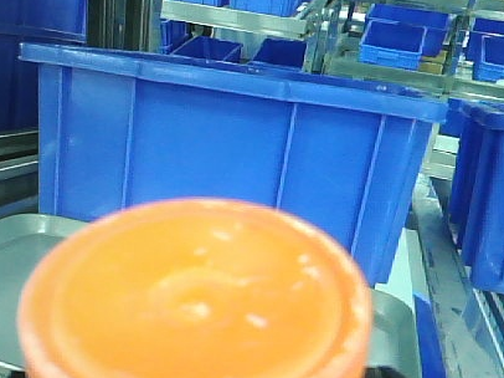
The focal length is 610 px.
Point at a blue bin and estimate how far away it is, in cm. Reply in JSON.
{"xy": [327, 149], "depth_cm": 48.8}
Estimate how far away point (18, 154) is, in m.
0.869
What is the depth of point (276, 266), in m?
0.089
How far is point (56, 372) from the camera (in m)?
0.075
